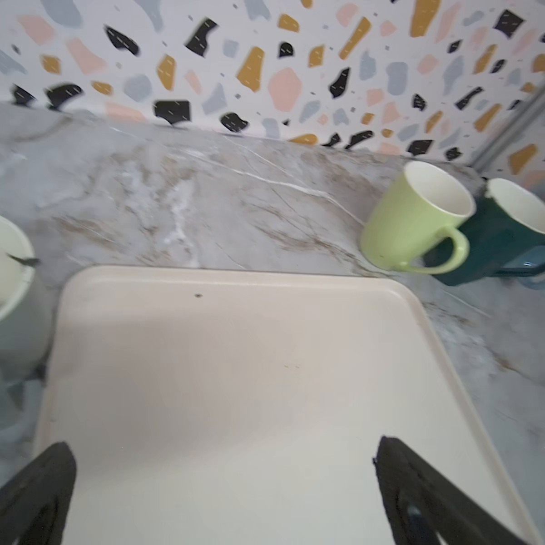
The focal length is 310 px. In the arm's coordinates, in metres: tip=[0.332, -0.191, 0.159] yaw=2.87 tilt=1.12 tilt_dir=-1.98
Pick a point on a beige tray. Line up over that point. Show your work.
Beige tray: pixel (245, 377)
Where the gripper would land: (170, 494)
Gap right in the picture ≈ 0.057 m
Gap up in the picture ≈ 0.080 m
Picture right, in the arm's axes = (cos(yaw), sin(yaw)) = (cos(2.87), sin(2.87)) = (-0.963, 0.268)
Picture up, in the arm's axes = (-sin(yaw), cos(yaw)) = (-0.268, -0.963)
Move = gap right × picture right + gap up × picture up = 0.057 × (-0.963, 0.268) + 0.080 × (-0.268, -0.963) = (-0.076, -0.062) m
Target = tip + move = (0.332, -0.191) + (-0.076, -0.062) = (0.256, -0.253) m
Length of the move = √((-0.076)² + (-0.062)²) = 0.098 m
Lined up before moving (within 0.02 m)? 0.098 ≥ 0.02, so no
